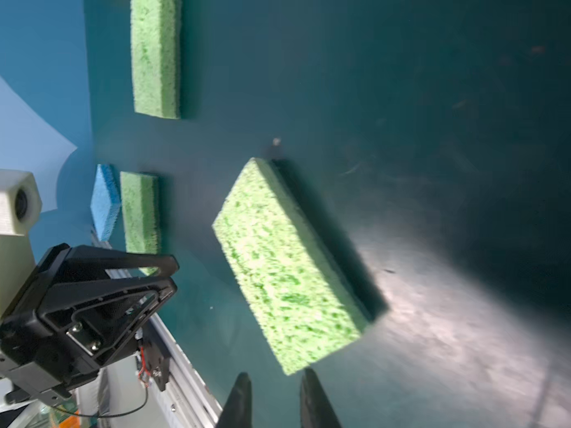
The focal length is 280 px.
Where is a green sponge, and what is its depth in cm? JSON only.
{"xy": [308, 312], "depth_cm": 15.8}
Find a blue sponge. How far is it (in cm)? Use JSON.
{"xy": [105, 204], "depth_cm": 46.1}
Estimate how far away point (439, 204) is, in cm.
12.0
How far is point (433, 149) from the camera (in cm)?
12.0
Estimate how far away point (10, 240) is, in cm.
16.8
